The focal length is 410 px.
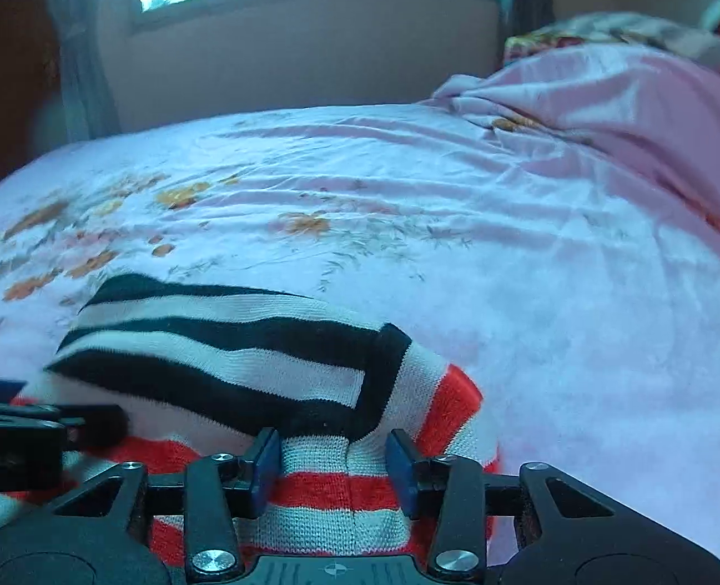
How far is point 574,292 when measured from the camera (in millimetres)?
254

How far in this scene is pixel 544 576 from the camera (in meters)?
0.046

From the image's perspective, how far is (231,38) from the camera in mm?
1416

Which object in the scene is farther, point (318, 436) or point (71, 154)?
point (71, 154)

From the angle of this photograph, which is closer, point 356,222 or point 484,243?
point 484,243

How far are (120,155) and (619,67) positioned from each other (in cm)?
90.4

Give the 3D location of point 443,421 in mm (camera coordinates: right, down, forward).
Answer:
(26, 40, 123)

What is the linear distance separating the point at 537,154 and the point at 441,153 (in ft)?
0.425

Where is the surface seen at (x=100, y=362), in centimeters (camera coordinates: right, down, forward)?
(-10.6, 2.6, 14.3)

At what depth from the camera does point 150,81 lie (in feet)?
4.896

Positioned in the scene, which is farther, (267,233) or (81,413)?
(267,233)

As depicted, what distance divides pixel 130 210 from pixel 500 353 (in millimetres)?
423

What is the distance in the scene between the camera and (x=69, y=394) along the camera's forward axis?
0.136m

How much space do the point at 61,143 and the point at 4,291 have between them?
1.858 meters

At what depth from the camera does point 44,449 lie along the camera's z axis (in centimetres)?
10.7

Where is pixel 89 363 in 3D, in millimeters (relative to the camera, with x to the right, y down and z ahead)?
(-112, 27, 143)

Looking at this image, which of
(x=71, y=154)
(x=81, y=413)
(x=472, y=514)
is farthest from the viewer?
(x=71, y=154)

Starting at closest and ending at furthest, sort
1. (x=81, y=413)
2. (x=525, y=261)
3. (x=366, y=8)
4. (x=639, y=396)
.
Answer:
(x=81, y=413)
(x=639, y=396)
(x=525, y=261)
(x=366, y=8)

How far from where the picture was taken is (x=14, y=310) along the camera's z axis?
263mm

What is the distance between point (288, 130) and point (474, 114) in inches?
13.44

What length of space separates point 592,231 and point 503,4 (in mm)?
1456

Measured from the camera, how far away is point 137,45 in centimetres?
140.4

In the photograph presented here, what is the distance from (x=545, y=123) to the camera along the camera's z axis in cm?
52.6
